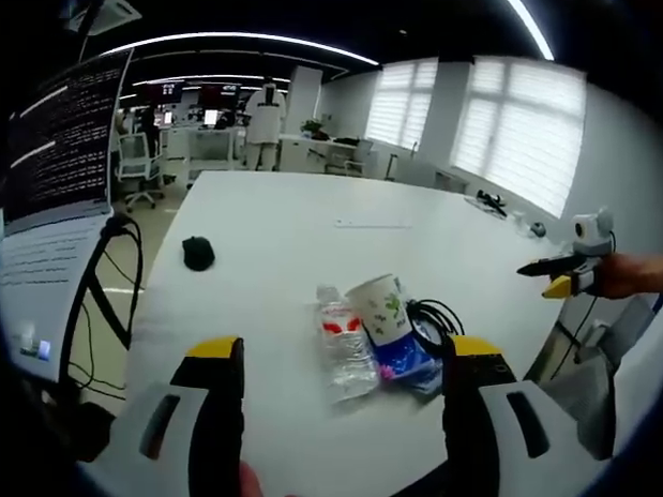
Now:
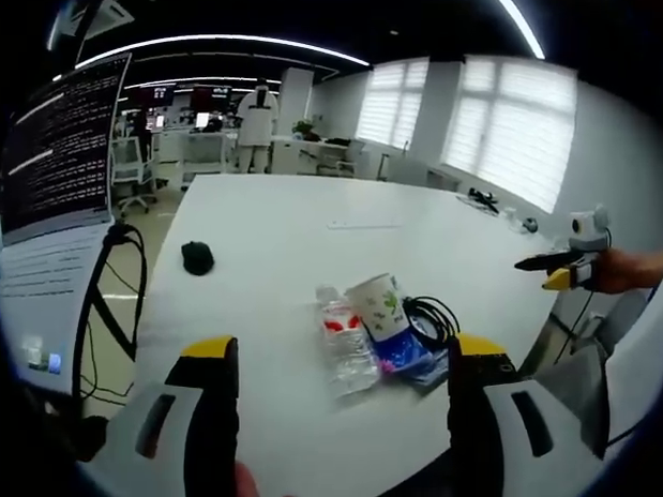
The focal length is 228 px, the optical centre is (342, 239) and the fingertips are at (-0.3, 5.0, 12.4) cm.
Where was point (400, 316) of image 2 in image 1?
[402, 320]
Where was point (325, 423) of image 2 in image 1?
[324, 428]
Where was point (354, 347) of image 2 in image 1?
[352, 351]
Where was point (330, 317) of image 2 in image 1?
[329, 319]
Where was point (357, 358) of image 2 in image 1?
[355, 362]
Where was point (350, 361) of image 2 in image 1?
[348, 365]
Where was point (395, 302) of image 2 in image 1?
[398, 305]
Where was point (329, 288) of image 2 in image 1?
[330, 288]
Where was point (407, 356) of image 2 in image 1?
[408, 362]
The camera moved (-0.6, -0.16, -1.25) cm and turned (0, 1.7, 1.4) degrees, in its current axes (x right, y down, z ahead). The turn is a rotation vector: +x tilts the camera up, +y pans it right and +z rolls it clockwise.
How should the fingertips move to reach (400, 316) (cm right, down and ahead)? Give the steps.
In image 1: (402, 320)
Lens distortion: small
Without the rotation = (402, 320) rotated by (0, -1.7, -1.4) degrees = (397, 318)
Shift in x = 397 - 400 = -3 px, too small to triangulate
Depth by eye ~ 27.8 cm
Right of the camera ~ 7.5 cm
Down from the camera ~ 10.0 cm
Offset = (right, down, depth) - fingertips = (7.5, 10.0, 27.8) - (-0.3, 5.0, 12.4) = (7.8, 5.0, 15.4) cm
Would the fingertips close on that exact spot? no
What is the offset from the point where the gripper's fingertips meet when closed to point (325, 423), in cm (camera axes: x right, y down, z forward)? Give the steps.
In image 1: (324, 428)
Lens distortion: too large to triangulate
Depth by eye ~ 19.5 cm
Right of the camera ~ -1.9 cm
Down from the camera ~ 20.9 cm
Offset = (right, down, depth) - fingertips = (-1.9, 20.9, 19.5) - (-0.3, 5.0, 12.4) = (-1.6, 15.9, 7.1) cm
Would the fingertips close on that exact spot? no
